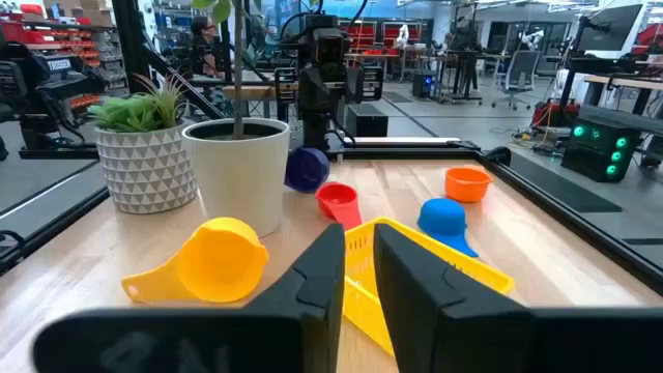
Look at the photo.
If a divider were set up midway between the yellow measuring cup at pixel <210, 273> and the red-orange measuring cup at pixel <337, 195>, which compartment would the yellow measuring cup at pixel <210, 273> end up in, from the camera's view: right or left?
left
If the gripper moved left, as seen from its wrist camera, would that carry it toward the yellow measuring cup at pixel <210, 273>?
yes
